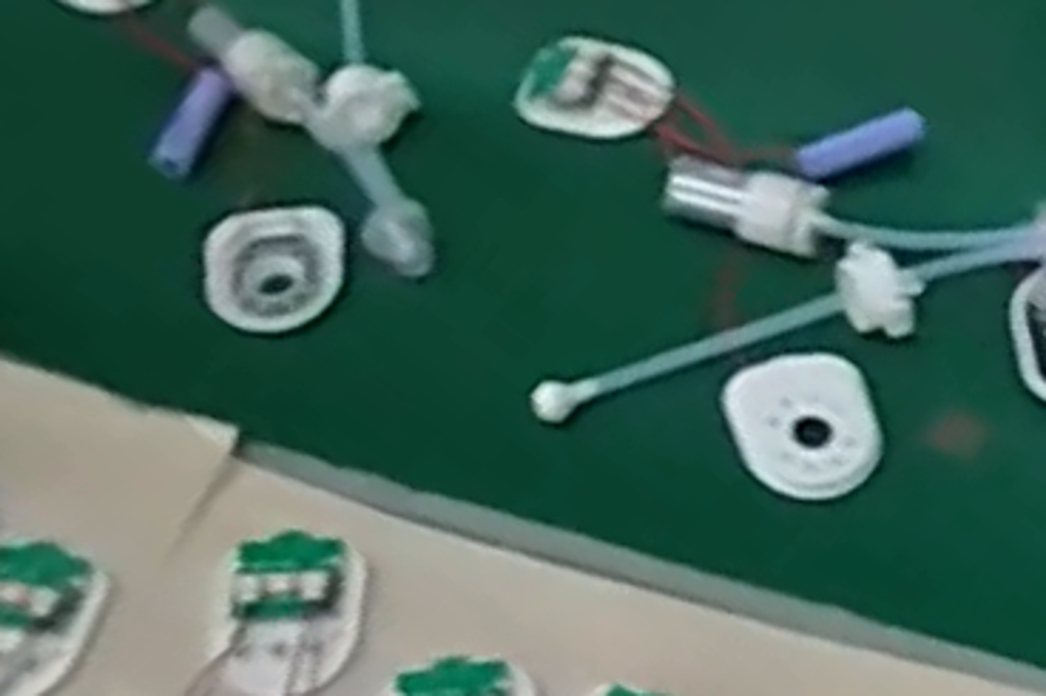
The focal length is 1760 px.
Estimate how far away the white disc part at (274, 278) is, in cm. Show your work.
Edge pixels: (201, 269), (345, 269)
Real size ≈ 5.5 cm
Apparent size = 345 - 201 = 144 px
Depth = focal length × real size / apparent size = 1760 × 5.5 / 144 = 67.2 cm
